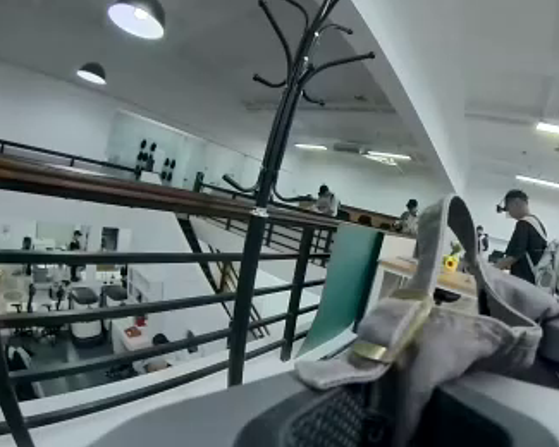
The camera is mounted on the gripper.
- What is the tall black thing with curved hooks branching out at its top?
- A coat rack
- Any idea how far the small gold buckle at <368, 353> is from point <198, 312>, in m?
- 4.43 meters.
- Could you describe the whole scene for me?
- This is a bright, white-walled interior with two levels, seen at a tilt from the upper one, where a black coat stand rises beside a dark railing. A grey fabric item with a loop strap is close to the camera, and a person in a dark top and cap stands on the right with other people farther back. Below the railing on the left is a lower floor with chairs and other furniture, and lamps hang from the ceiling.
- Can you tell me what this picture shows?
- It shows a tilted view from an upper floor of a large white indoor space, with a grey fabric item with a strap up close and a dark railing overlooking a lower level.
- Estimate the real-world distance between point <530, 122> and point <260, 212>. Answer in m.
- 4.58 meters.
